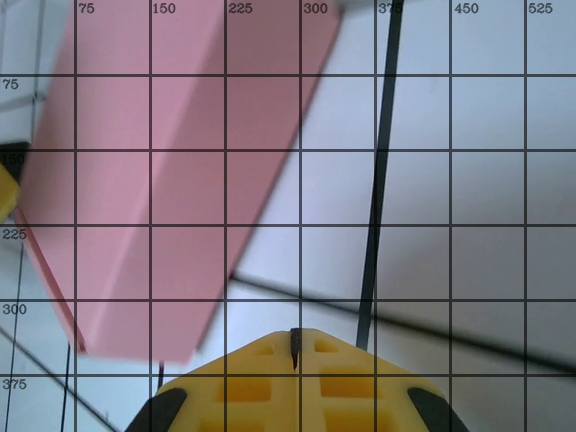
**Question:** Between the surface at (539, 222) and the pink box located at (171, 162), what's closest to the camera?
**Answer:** the surface at (539, 222)

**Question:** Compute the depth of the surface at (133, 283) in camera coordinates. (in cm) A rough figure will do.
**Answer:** ~12 cm

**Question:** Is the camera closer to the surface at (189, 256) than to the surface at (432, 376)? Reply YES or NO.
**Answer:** NO

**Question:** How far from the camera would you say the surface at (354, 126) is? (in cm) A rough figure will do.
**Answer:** ~12 cm

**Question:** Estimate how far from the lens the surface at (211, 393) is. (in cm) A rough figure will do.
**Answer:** ~6 cm

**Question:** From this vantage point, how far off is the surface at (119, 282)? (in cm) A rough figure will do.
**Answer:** ~12 cm

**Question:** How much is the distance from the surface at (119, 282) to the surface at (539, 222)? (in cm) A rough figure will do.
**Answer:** ~12 cm

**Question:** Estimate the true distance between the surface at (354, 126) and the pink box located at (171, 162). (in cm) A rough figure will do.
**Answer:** ~6 cm

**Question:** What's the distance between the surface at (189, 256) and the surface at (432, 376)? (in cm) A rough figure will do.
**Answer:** ~9 cm

